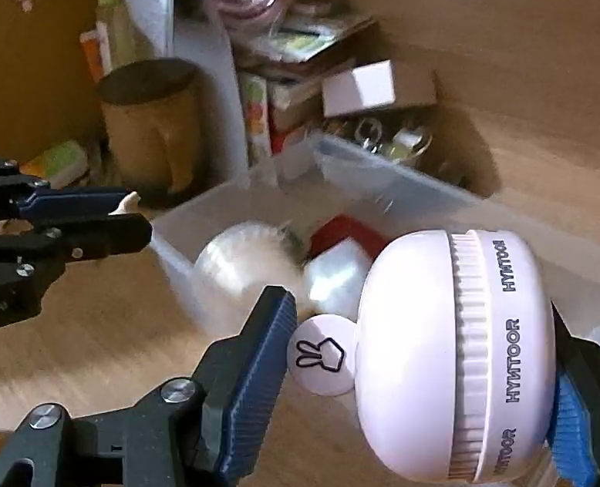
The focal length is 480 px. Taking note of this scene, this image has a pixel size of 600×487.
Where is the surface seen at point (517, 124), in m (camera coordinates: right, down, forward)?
(0.182, -0.099, 0.361)

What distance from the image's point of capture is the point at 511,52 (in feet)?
1.085

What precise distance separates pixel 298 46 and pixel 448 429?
13.15 inches

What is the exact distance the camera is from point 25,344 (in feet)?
1.022

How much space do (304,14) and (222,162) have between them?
0.519 feet

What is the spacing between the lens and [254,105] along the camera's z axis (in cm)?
39.3

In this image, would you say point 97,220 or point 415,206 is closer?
point 97,220

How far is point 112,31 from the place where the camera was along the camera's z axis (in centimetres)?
40.3

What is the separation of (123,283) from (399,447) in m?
0.317

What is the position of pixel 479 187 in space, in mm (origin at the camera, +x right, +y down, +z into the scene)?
(165, -50, 416)

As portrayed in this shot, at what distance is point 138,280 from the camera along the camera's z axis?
360mm

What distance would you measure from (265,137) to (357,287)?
0.669ft

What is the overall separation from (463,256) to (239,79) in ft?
1.111

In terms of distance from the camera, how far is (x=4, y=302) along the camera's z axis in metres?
0.142

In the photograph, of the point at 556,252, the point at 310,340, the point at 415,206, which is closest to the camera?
the point at 310,340

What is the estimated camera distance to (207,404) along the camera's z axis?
0.081m

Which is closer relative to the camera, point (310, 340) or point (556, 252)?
point (310, 340)

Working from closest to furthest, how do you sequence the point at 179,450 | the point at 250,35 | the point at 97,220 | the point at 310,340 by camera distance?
1. the point at 179,450
2. the point at 310,340
3. the point at 97,220
4. the point at 250,35

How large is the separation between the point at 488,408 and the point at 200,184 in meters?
0.398

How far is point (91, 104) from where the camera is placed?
1.662ft

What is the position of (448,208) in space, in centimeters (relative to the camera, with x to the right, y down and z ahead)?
(9.8, -2.3, 30.4)

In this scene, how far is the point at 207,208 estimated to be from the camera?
313 mm

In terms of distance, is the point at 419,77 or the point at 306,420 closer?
the point at 306,420
